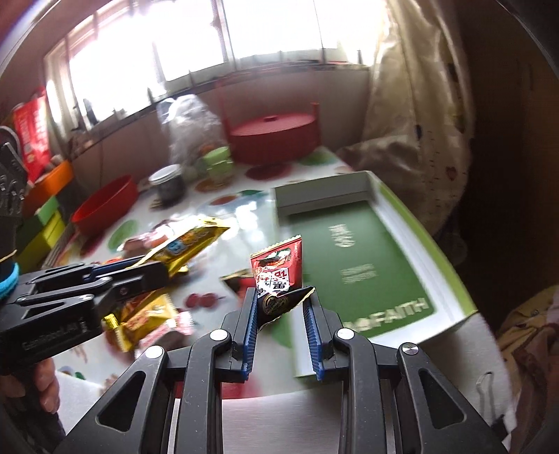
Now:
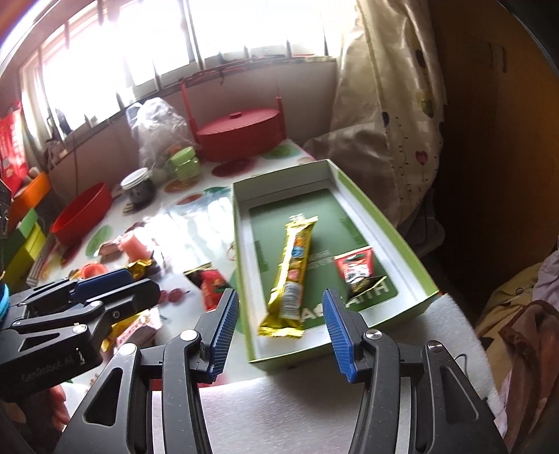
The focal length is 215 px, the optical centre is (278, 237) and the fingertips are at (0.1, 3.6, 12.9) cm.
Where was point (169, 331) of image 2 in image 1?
[200, 334]
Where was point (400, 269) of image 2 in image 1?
[438, 286]
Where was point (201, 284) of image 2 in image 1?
[239, 290]
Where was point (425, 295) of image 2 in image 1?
[462, 314]
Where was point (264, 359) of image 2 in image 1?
[308, 375]
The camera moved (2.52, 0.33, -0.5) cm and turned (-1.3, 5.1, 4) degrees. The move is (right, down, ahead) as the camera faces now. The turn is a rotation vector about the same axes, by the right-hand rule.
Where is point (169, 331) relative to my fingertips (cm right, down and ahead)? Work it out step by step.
Match in image 1: (200, 334)
Lens distortion: too large to triangulate
Estimated depth ≈ 18.2 cm
Right of the camera ≈ -11.0 cm
Down from the camera ≈ 9.4 cm
From the fingertips = (right, down, depth) - fingertips = (-11.0, 9.4, 18.2) - (0.1, 3.6, 12.9) = (-11.1, 5.8, 5.3) cm
Between the fingers? no
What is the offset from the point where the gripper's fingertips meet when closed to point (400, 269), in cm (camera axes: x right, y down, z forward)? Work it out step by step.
Match in image 1: (438, 286)
Lens distortion: too large to triangulate
Estimated depth ≈ 17.9 cm
Right of the camera ≈ 11.5 cm
Down from the camera ≈ 3.0 cm
From the fingertips = (right, down, depth) - fingertips = (11.5, 3.0, 17.9) - (0.1, 3.6, 12.9) = (11.4, -0.6, 5.0) cm
Between the fingers? no
